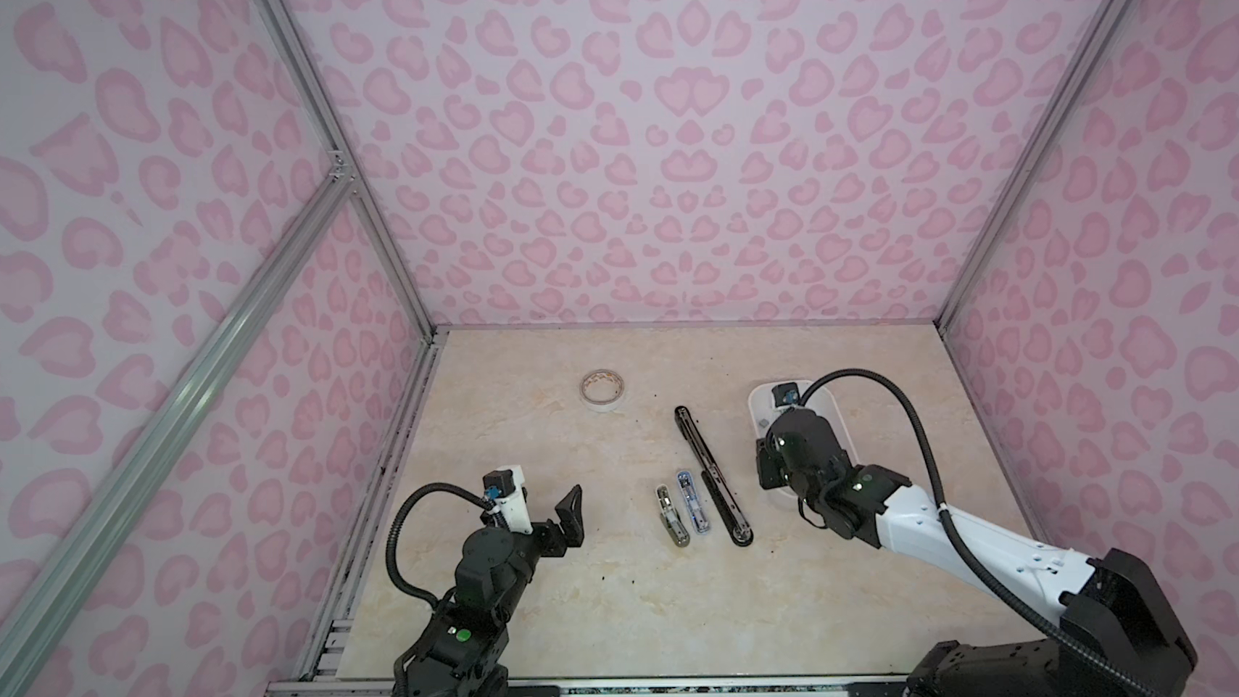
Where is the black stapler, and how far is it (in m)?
(724, 500), 0.936 m
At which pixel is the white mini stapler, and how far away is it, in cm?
(669, 516), 91.9 cm
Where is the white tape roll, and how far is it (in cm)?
(601, 390), 111.8 cm
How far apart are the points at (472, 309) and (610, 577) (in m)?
0.69
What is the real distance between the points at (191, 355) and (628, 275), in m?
0.74
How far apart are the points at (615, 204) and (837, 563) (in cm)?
75.3
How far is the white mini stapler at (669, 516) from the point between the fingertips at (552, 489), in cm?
21.4
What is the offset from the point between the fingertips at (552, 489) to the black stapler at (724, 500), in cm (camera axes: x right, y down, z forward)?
27.5, 4.4, 11.3
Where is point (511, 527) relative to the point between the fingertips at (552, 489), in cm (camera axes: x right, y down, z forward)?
-3.9, 3.3, -8.9
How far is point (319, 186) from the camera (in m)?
0.90
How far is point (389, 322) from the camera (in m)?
1.14
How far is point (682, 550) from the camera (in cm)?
90.5
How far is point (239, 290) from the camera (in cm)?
73.8
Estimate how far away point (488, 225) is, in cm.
107.1
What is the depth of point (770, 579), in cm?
87.5
